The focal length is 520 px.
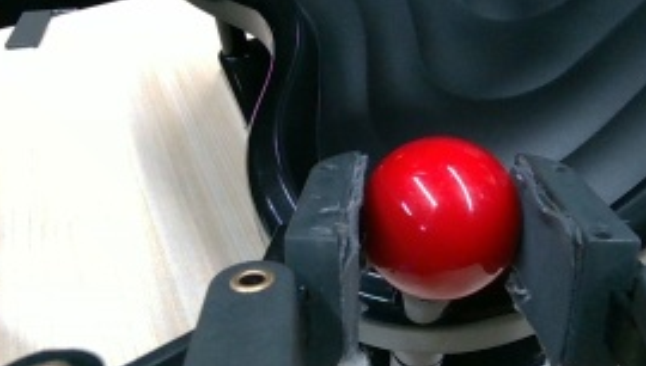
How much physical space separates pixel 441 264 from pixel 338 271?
0.017m

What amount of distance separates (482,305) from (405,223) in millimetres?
36

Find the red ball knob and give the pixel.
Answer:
(439, 216)

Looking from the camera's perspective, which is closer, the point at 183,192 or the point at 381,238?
the point at 381,238

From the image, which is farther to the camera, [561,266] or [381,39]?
[381,39]

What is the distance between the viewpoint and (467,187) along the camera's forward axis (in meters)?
0.078

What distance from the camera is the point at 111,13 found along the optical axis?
409 mm

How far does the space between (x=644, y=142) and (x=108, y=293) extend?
23.2 cm

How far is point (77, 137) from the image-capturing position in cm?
32.5

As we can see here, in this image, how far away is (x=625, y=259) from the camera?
63 millimetres

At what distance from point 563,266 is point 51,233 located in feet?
0.890

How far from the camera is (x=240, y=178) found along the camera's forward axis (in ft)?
0.965

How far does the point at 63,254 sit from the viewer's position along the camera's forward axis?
0.893ft

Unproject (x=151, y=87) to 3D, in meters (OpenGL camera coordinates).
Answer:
(-0.108, 0.062, -0.349)

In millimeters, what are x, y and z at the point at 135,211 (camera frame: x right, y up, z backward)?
(-96, -15, -286)

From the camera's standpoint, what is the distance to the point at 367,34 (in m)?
0.174

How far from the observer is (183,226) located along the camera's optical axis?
0.909ft
